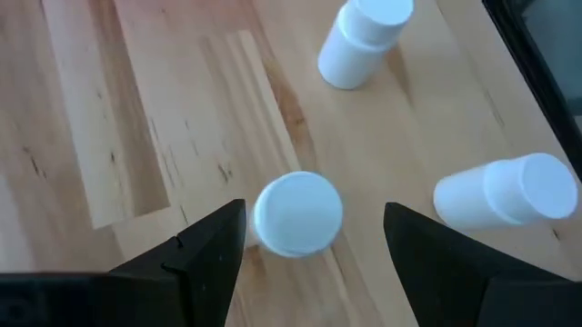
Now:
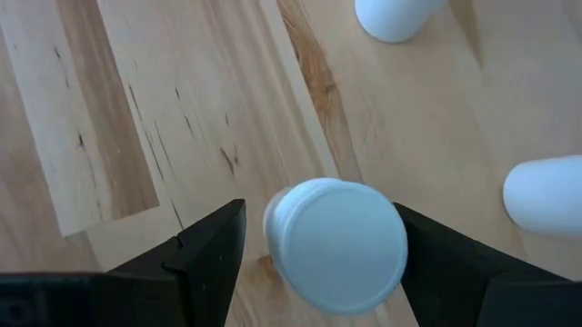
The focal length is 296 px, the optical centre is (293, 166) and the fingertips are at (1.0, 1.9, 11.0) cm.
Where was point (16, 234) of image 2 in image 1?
[59, 228]
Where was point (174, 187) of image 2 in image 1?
[182, 193]
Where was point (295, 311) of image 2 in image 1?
[274, 291]
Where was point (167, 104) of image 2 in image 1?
[179, 132]
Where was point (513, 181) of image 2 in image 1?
[441, 188]
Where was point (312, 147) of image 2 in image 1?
[287, 164]
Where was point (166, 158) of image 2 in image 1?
[177, 172]
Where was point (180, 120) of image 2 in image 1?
[188, 143]
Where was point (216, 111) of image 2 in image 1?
[215, 137]
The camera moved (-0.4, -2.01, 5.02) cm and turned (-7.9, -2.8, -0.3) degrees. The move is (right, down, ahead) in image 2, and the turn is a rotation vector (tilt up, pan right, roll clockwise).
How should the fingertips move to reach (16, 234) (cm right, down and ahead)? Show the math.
Match in image 1: (59, 228)
Lens distortion: small
With the camera's turn undone = (59, 228) rotated by (7.9, 2.8, 0.3) degrees = (85, 184)
Shift in x = 85 - 16 = 69 px
Pixels from centre = 85 - 293 = -208 px
Depth = (focal length × move right - pixels from centre × move ahead) / shift = (296 × (-0.4) - (-208) × 5.02) / 69 = (-118.4 - (-1044.16)) / 69 = 925.76 / 69 = 13.4 cm
Right of the camera ≈ -12.7 cm
Down from the camera ≈ 3.2 cm
From the fingertips = (right, down, depth) - fingertips = (-12.7, 3.2, 13.4) - (1.0, 1.9, 11.0) = (-13.7, 1.3, 2.4) cm
Would the fingertips close on that exact spot? no
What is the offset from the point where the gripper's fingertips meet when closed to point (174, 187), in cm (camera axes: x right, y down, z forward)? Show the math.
Match in image 1: (182, 193)
Lens distortion: small
With the camera's turn undone = (182, 193) rotated by (7.9, 2.8, 0.3) degrees = (198, 151)
Shift in y = 151 - 187 = -36 px
Pixels from centre = 151 - 166 = -15 px
Depth = (focal length × move down - pixels from centre × move ahead) / shift = (296 × (-2.01) - (-15) × 5.02) / (-36) = (-594.96 - (-75.3)) / (-36) = -519.66 / (-36) = 14.4 cm
Right of the camera = (x - centre x) × depth / focal length = (174 - 293) × 14.4 / 296 = -5.8 cm
Down from the camera = (y - centre y) × depth / focal length = (187 - 166) × 14.4 / 296 = 1.0 cm
From the fingertips = (right, down, depth) - fingertips = (-5.8, 1.0, 14.4) - (1.0, 1.9, 11.0) = (-6.8, -0.9, 3.4) cm
Would the fingertips close on that exact spot? no
